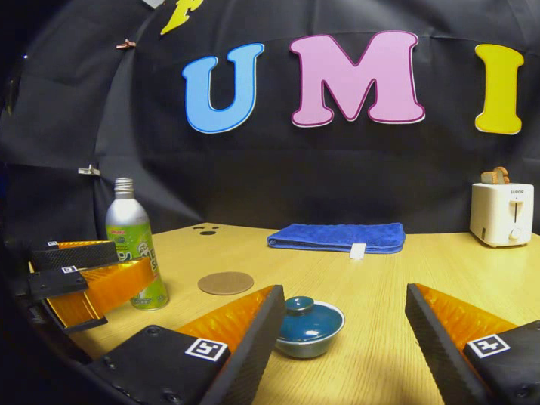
am i right that the surface at column 271, row 45 is further from camera than the surface at column 430, row 341
Return JSON. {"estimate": true}
At what distance from the camera does the surface at column 186, row 119 appear in cm? Return JSON. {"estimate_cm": 81.8}
Depth reading at the surface at column 498, row 205 in cm? Return JSON. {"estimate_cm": 34.6}
Next, the distance between the surface at column 445, row 351 and the surface at column 186, row 119. In cm, please. Return JSON. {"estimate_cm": 94.3}
How far off is the surface at column 445, row 351 from whoever took this picture in cm? Return JSON. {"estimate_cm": 5.8}
The surface at column 239, row 291 is how far from the surface at column 498, row 205 in cm? Return JSON. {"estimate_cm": 55.6}
